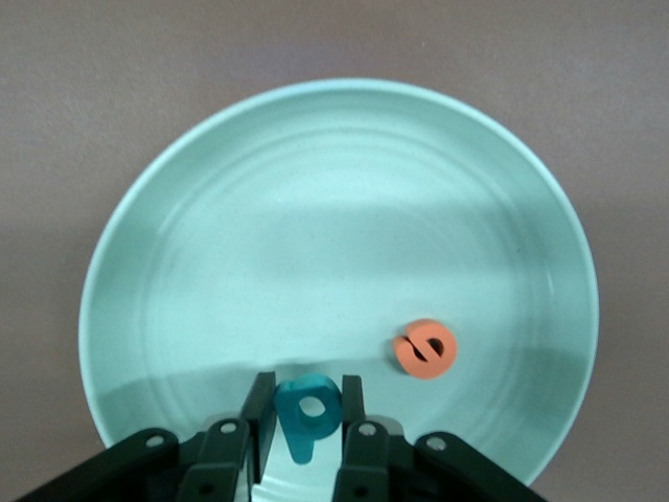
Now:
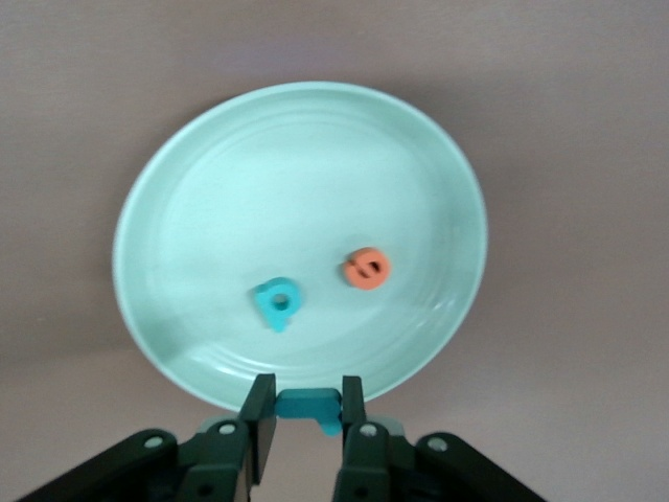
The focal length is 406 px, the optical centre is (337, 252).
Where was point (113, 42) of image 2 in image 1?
[129, 47]
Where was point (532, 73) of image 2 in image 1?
[646, 99]
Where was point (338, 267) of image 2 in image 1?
[385, 343]
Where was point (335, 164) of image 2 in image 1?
[385, 203]
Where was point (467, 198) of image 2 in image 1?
[568, 253]
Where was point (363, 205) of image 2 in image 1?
[421, 260]
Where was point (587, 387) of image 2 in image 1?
out of view
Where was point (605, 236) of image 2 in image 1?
out of view
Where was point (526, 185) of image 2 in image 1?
[645, 247]
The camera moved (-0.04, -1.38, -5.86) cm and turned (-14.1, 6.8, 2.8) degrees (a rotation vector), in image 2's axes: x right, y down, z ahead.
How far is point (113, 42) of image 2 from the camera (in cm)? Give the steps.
In image 1: (129, 47)
Lens distortion: small
Corrected for the turn = (129, 47) rotated by (14.1, -6.8, -2.8) degrees = (0, -110)
Disparity in y = -110 - 42 = -152 px
Pixels from centre = -110 - 252 = -362 px
Depth = (focal length * move down - pixels from centre * move ahead) / disparity = (406 * (-1.38) - (-362) * (-5.86)) / (-152) = (-560.28 - 2121.32) / (-152) = -2681.6 / (-152) = 17.6 cm
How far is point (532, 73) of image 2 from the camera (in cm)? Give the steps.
In image 1: (646, 99)
Lens distortion: small
Corrected for the turn = (646, 99) rotated by (14.1, -6.8, -2.8) degrees = (600, -26)
Disparity in y = -26 - 73 = -99 px
Pixels from centre = -26 - 252 = -278 px
Depth = (focal length * move down - pixels from centre * move ahead) / disparity = (406 * (-1.38) - (-278) * (-5.86)) / (-99) = (-560.28 - 1629.08) / (-99) = -2189.36 / (-99) = 22.1 cm
